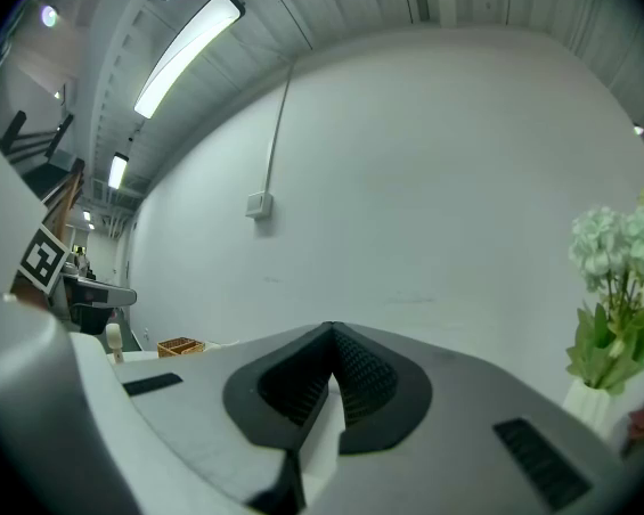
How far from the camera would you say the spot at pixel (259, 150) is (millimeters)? 710
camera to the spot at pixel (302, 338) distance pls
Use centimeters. 9.6
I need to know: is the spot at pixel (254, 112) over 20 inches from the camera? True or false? true
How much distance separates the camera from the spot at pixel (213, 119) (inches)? 46.1
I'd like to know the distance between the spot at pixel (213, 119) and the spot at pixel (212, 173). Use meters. 0.868
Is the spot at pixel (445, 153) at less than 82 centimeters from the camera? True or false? true
